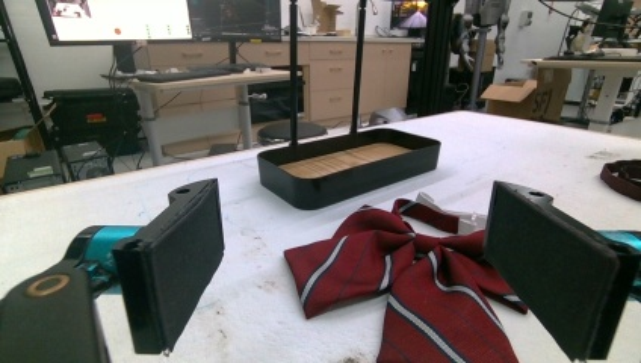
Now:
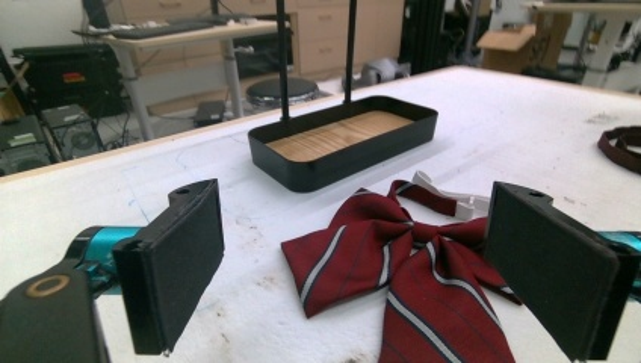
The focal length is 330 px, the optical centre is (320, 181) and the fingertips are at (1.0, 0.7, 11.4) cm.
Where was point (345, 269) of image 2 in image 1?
[346, 274]
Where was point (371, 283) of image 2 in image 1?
[372, 287]
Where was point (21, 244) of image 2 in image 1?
[32, 246]
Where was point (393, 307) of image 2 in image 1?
[394, 309]
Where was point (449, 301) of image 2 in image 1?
[451, 305]
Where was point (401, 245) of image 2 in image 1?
[403, 254]
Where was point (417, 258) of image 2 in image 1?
[418, 266]
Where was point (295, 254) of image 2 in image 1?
[297, 261]
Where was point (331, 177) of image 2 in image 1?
[336, 197]
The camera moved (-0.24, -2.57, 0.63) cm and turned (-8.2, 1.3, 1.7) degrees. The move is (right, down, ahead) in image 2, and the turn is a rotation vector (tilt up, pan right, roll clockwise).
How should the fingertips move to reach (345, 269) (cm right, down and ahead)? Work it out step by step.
In image 1: (346, 274)
Lens distortion: small
Corrected for the turn = (346, 274) rotated by (8.2, -1.3, -1.7) degrees = (340, 224)
Parallax in y = 224 − 269 = -45 px
Pixels from centre = 224 − 181 = 43 px
Depth = (focal length × move down − pixels from centre × move ahead) ÷ parallax = (330 × (-2.57) − 43 × 0.63) ÷ (-45) = (-848.1 − 27.09) ÷ (-45) = -875.19 ÷ (-45) = 19.4 cm
Right of the camera = (x − centre x) × depth ÷ focal length = (345 − 320) × 19.4 ÷ 330 = 1.5 cm
Down from the camera = (y − centre y) × depth ÷ focal length = (269 − 181) × 19.4 ÷ 330 = 5.2 cm
Offset = (right, down, depth) − fingertips = (1.5, 5.2, 19.4) − (1.0, 0.7, 11.4) = (0.5, 4.5, 8.0) cm
Would the fingertips close on that exact spot? no
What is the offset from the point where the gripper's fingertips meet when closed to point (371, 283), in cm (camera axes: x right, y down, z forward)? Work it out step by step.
In image 1: (372, 287)
Lens distortion: small
Corrected for the turn = (372, 287) rotated by (8.2, -1.3, -1.7) degrees = (365, 235)
Parallax in y = 235 − 283 = -48 px
Pixels from centre = 235 − 181 = 54 px
Depth = (focal length × move down − pixels from centre × move ahead) ÷ parallax = (330 × (-2.57) − 54 × 0.63) ÷ (-48) = (-848.1 − 34.02) ÷ (-48) = -882.12 ÷ (-48) = 18.4 cm
Right of the camera = (x − centre x) × depth ÷ focal length = (371 − 320) × 18.4 ÷ 330 = 2.8 cm
Down from the camera = (y − centre y) × depth ÷ focal length = (283 − 181) × 18.4 ÷ 330 = 5.7 cm
Offset = (right, down, depth) − fingertips = (2.8, 5.7, 18.4) − (1.0, 0.7, 11.4) = (1.8, 5.0, 7.0) cm
Would the fingertips close on that exact spot? no
